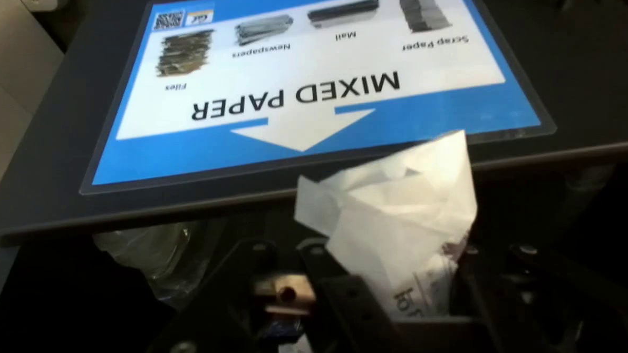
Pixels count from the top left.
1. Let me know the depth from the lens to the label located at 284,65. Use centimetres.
29.3 cm
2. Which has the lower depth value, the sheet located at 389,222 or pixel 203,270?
The sheet located at 389,222
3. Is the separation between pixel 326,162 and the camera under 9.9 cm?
Nope
